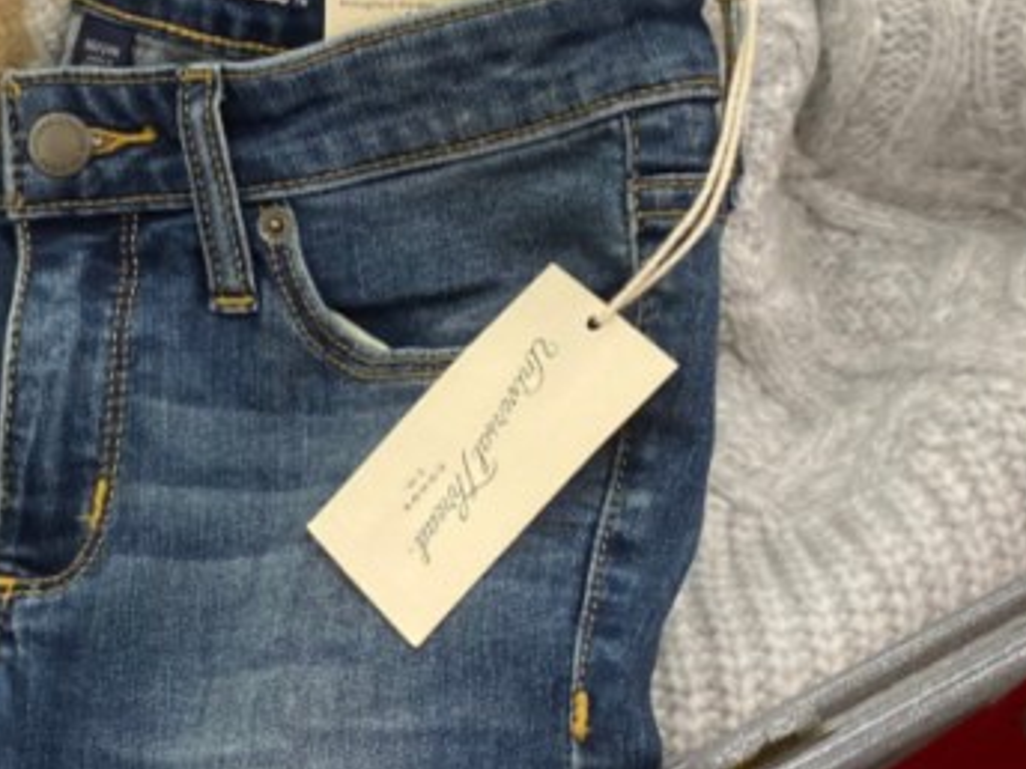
straight-line distance the denim jeans at (138, 511) to the tag string at (729, 135): 15.9 cm
camera range to the surface at (568, 749): 51.8 cm
the jeans waistband at (359, 93) camera distance: 55.6 cm
the tag string at (729, 135) depth (from camera): 54.9 cm
